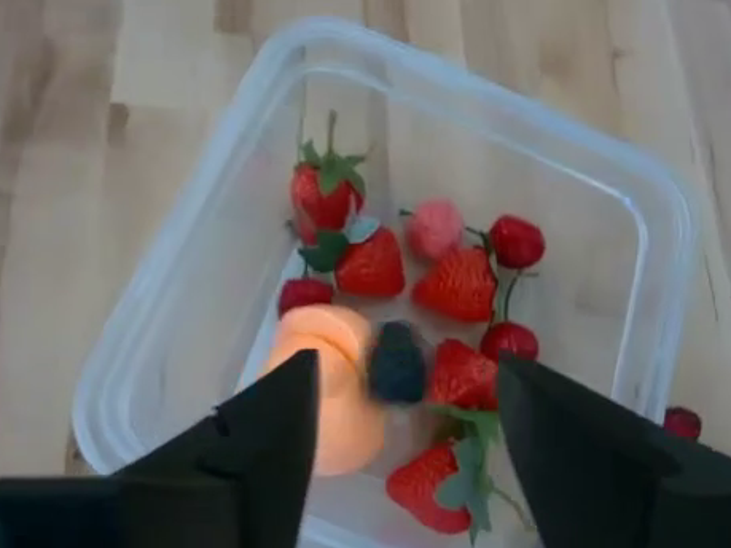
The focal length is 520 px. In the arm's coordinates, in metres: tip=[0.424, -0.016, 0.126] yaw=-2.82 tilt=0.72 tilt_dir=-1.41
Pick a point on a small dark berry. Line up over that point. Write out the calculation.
Small dark berry: pixel (398, 360)
Spot straight below the gripper: (367, 409)
Gap right in the image ≈ 0.011 m
Gap up in the image ≈ 0.016 m
Image right, in the arm's axes = (cos(yaw), sin(yaw)) = (cos(-2.82), sin(-2.82)) = (-0.949, -0.316)
Image up, in the arm's axes = (-sin(yaw), cos(yaw)) = (0.316, -0.949)
Move = gap right · image right + gap up · image up = 0.011 · (-0.949, -0.316) + 0.016 · (0.316, -0.949) = (-0.005, -0.019) m
Goal = tip + move = (0.424, -0.016) + (-0.005, -0.019) = (0.419, -0.035) m
Distance to move = √((-0.005)² + (-0.019)²) = 0.01965 m
Lined up already (within 0.02 m)? 0.01965 < 0.02, so yes
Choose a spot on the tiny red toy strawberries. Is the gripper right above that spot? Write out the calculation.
Tiny red toy strawberries: pixel (457, 289)
Spot straight below the gripper: (367, 409)
Gap right in the image ≈ 0.045 m
Gap up in the image ≈ 0.055 m
Image right, in the arm's axes = (cos(yaw), sin(yaw)) = (cos(-2.82), sin(-2.82)) = (-0.949, -0.316)
Image up, in the arm's axes = (-sin(yaw), cos(yaw)) = (0.316, -0.949)
Move = gap right · image right + gap up · image up = 0.045 · (-0.949, -0.316) + 0.055 · (0.316, -0.949) = (-0.025, -0.066) m
Goal = tip + move = (0.424, -0.016) + (-0.025, -0.066) = (0.399, -0.082) m
Distance to move = √((-0.025)² + (-0.066)²) = 0.071 m
Lined up (within 0.02 m)? 0.071 ≥ 0.02, so no
